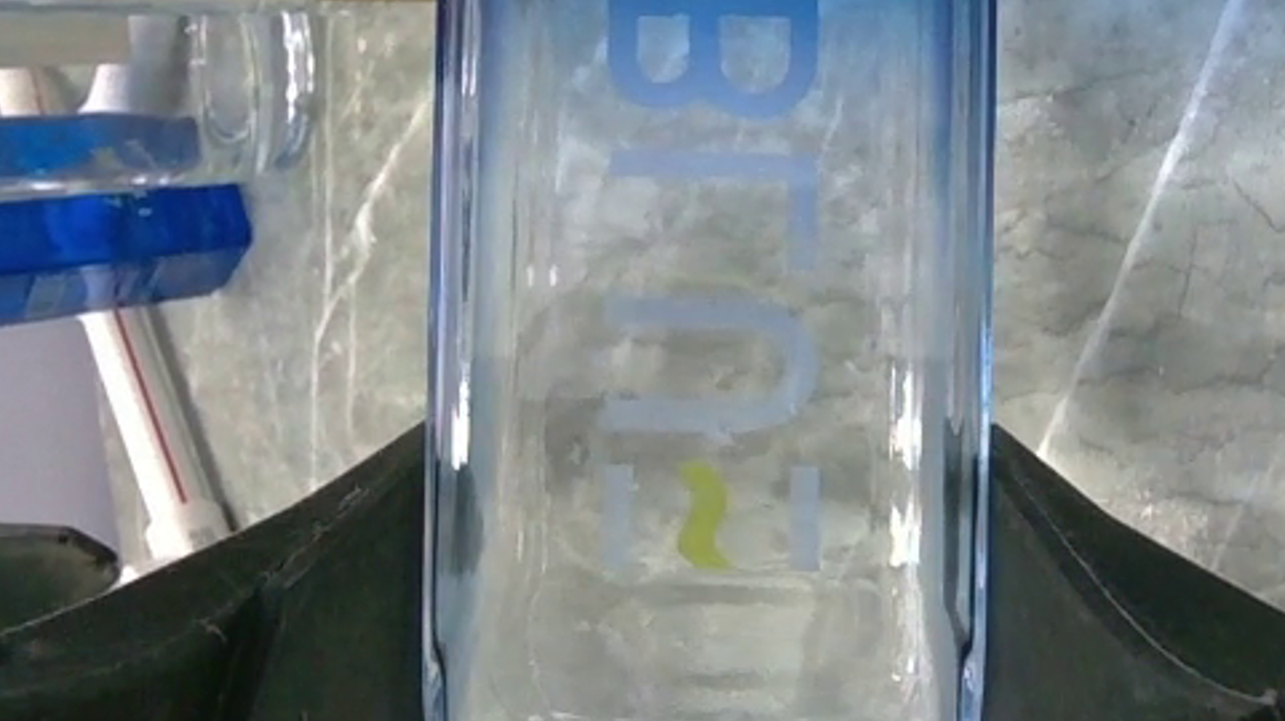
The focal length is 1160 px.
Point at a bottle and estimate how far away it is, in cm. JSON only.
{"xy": [717, 44], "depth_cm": 11.8}
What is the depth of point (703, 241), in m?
0.117
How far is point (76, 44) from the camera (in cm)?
41.0
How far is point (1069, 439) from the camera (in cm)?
20.1
